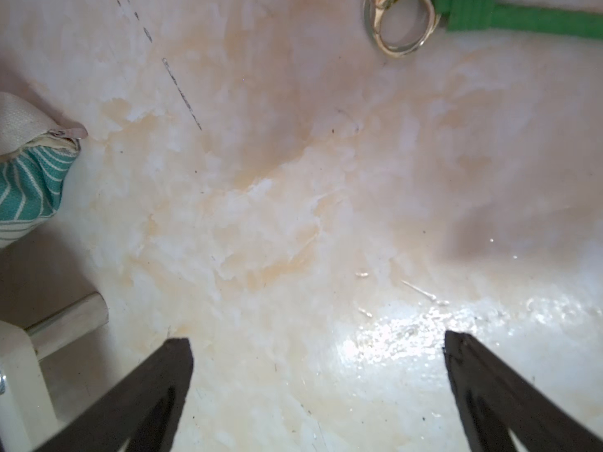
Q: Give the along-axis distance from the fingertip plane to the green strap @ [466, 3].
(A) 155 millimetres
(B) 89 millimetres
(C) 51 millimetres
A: C
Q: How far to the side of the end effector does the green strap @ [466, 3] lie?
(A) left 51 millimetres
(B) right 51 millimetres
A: B
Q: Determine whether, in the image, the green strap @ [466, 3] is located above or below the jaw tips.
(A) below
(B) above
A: B
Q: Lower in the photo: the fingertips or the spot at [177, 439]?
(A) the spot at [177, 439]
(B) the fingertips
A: A
